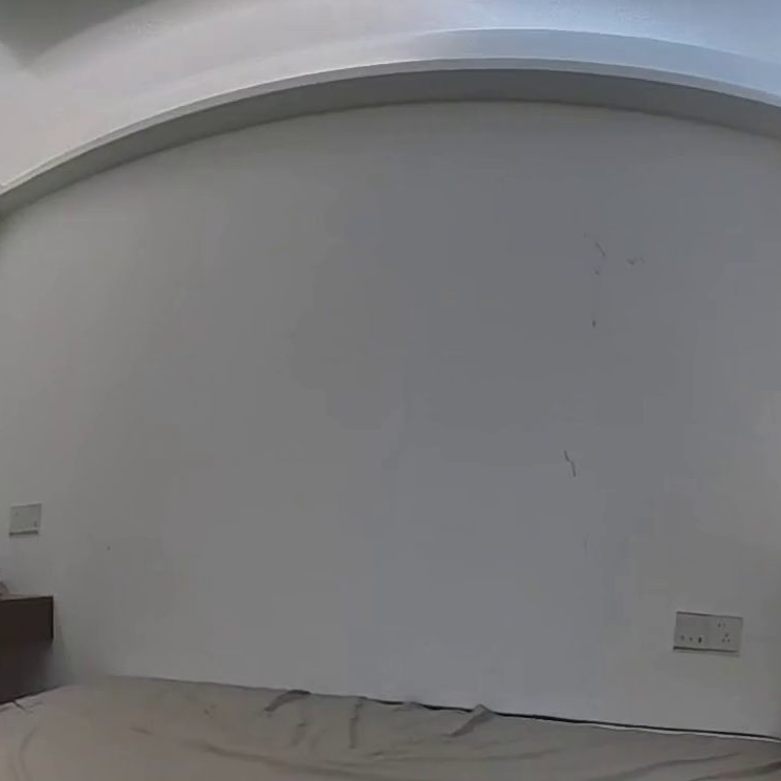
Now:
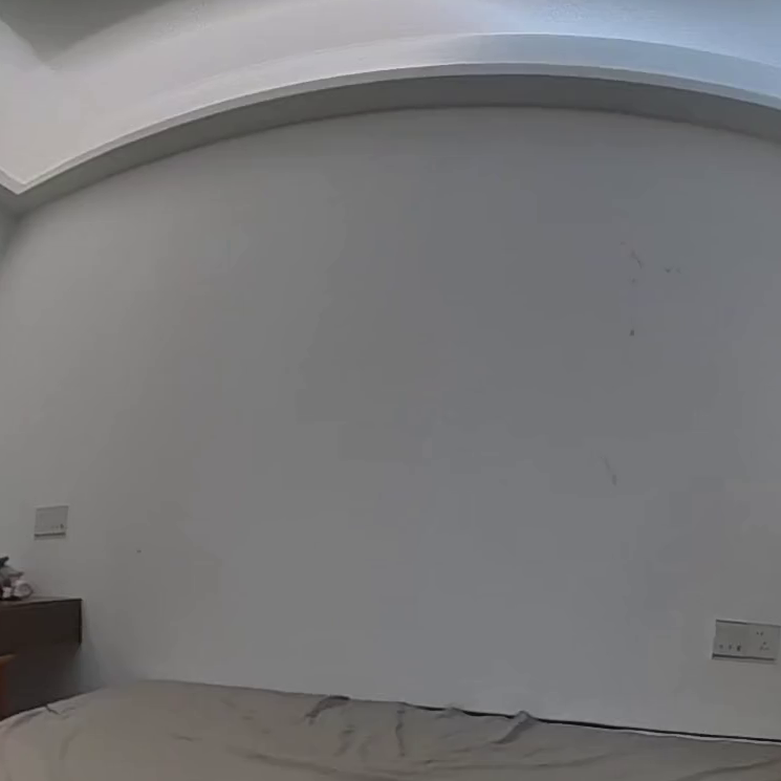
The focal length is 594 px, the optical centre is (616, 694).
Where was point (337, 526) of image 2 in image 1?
[299, 521]
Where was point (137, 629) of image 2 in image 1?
[108, 625]
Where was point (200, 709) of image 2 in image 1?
[164, 703]
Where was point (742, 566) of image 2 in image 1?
[703, 558]
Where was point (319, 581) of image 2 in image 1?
[282, 576]
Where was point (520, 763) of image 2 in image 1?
[470, 755]
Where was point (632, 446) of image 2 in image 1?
[592, 438]
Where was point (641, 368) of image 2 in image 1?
[601, 360]
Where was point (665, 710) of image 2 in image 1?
[625, 703]
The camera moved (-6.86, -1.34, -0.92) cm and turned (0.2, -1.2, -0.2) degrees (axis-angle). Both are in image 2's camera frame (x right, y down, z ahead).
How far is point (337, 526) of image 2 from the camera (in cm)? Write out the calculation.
Same point in image 1: (299, 521)
Lens distortion: too large to triangulate
Depth ≈ 137.9 cm
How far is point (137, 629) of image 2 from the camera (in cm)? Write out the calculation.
Same point in image 1: (108, 625)
Lens distortion: too large to triangulate
Depth ≈ 136.7 cm
